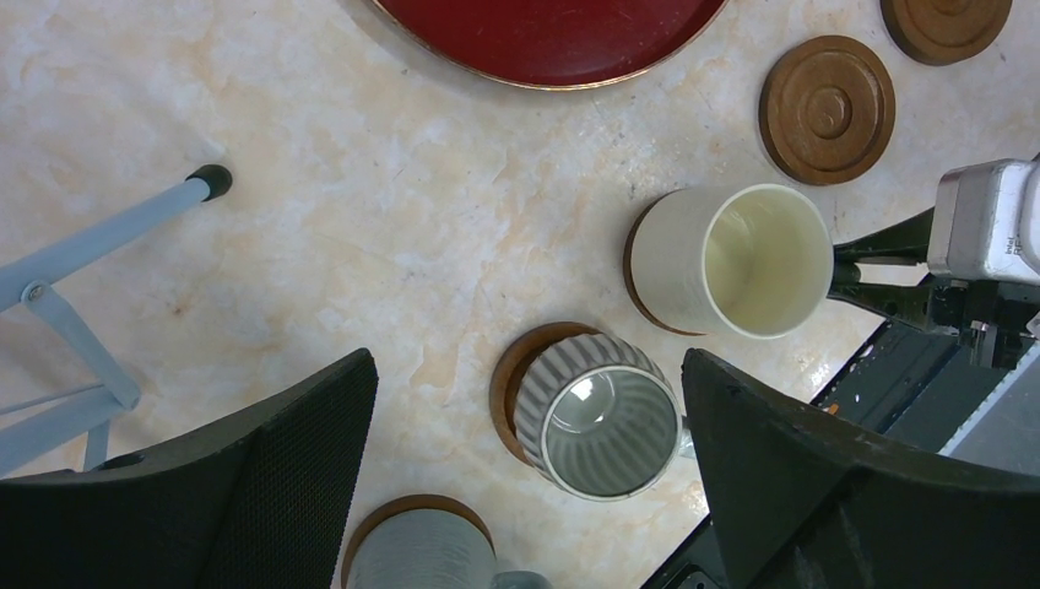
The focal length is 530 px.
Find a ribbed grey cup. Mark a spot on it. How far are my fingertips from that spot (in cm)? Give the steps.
Where the fingertips would meet: pixel (528, 363), depth ~ 14.9 cm
Ribbed grey cup: pixel (605, 457), depth ~ 35.8 cm
Forward = object depth - fingertip depth = 35.8 - 14.9 = 20.9 cm
Right of the fingertips ~ 5.2 cm
Down from the fingertips ~ 9.0 cm
Distance = sqrt(forward**2 + right**2 + down**2) = sqrt(20.9**2 + 5.2**2 + 9.0**2) = 23.3 cm
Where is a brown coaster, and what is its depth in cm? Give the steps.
Location: (828, 92)
Edge pixels: (827, 36), (827, 184)
Size in the image = 184 - 36 = 148 px
Real size ~ 10.9 cm
Depth = focal length * real size / size in the image = 530 * 10.9 / 148 = 39.0 cm
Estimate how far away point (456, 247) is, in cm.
36.8
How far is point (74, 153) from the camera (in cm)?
32.2
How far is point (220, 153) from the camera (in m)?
0.336
